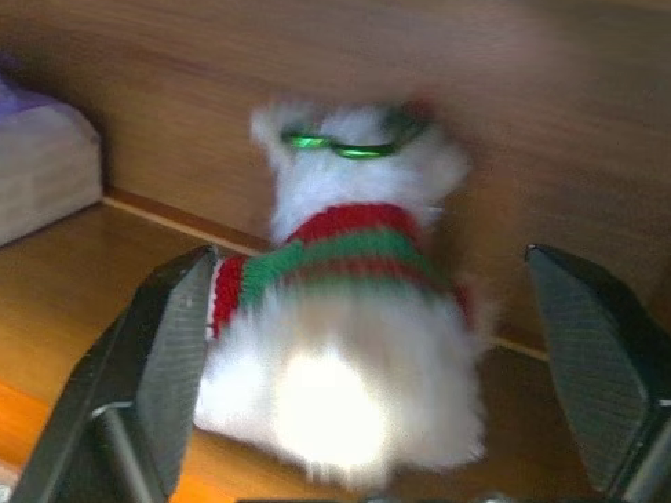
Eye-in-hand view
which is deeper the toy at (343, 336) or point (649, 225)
Point (649, 225).

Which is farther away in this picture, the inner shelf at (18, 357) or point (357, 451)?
The inner shelf at (18, 357).

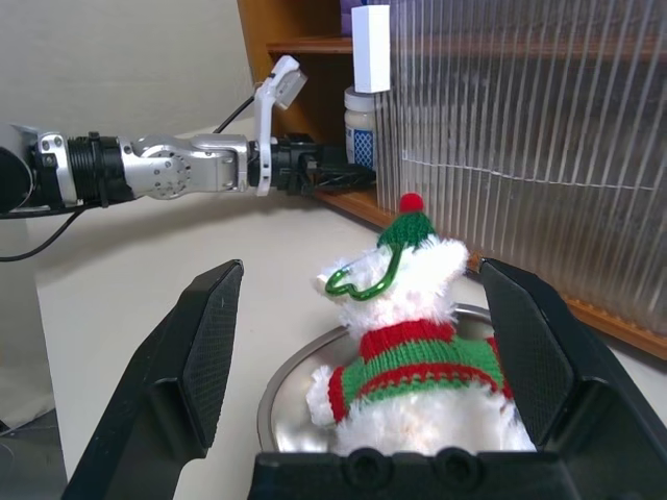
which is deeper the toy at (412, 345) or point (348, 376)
Point (348, 376).

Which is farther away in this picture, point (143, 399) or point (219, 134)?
Point (219, 134).

